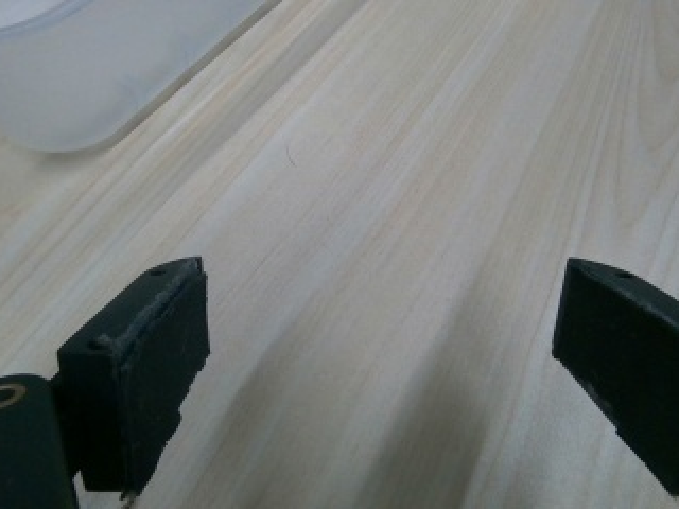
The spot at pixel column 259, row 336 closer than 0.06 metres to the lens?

no

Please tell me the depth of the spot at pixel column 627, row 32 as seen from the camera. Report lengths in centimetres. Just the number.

20.1

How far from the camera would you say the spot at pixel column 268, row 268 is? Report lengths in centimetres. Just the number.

13.8

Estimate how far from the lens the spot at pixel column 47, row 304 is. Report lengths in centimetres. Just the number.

13.0

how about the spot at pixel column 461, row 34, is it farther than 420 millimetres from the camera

no

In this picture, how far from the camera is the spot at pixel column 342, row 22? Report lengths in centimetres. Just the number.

19.4

